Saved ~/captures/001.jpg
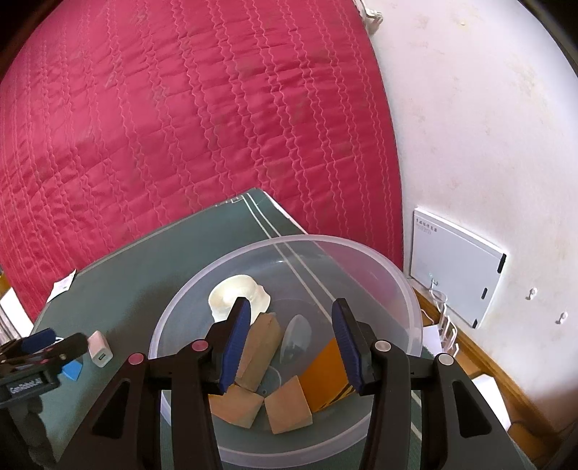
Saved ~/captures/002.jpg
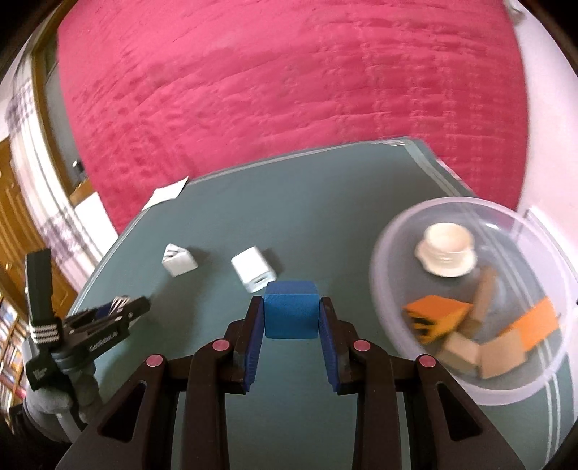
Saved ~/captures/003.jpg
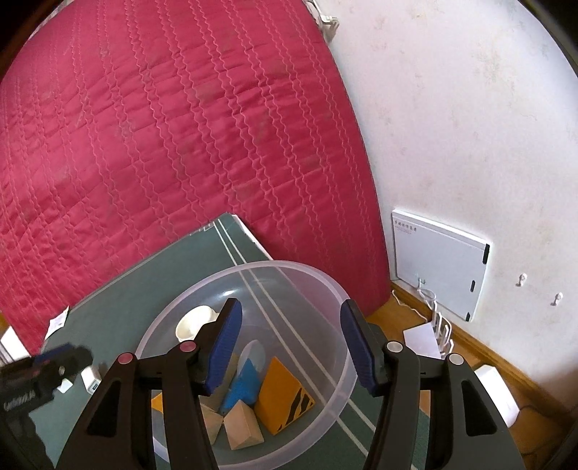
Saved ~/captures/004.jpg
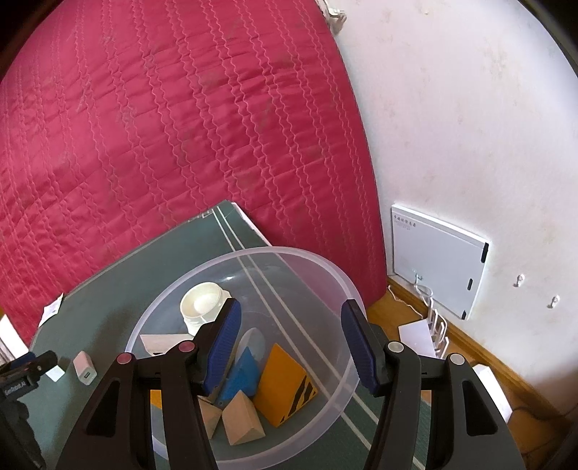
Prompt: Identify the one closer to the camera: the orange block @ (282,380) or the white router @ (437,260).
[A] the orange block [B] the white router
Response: A

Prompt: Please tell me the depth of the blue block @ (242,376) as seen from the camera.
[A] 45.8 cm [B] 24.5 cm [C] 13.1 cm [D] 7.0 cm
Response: C

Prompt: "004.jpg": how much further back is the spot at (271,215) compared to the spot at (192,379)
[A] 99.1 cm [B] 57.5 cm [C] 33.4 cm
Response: B

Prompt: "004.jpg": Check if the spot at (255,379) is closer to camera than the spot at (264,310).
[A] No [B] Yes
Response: B

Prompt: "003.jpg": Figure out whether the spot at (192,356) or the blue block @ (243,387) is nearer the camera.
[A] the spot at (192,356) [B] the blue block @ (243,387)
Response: A

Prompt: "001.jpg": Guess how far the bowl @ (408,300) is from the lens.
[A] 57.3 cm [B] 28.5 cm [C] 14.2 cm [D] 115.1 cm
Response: C

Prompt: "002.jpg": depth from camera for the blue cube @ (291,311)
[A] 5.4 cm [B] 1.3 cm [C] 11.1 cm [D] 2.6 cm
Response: C

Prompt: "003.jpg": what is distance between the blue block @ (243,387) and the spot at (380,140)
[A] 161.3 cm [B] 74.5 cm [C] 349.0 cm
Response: B

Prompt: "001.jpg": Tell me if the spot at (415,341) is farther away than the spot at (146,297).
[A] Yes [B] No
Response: B

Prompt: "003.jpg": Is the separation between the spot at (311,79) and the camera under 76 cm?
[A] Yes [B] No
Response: A

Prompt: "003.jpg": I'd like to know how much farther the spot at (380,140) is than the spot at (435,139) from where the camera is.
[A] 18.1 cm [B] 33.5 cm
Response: A

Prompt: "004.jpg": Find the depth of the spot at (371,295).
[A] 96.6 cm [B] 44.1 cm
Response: A

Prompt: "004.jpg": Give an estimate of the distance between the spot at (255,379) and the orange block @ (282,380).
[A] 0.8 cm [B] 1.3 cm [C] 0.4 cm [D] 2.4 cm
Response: D

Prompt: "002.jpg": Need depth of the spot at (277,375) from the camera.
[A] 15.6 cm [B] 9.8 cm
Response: A

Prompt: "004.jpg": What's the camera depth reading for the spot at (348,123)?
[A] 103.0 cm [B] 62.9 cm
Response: B

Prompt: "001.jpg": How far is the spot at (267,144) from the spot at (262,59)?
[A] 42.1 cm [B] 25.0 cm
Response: B

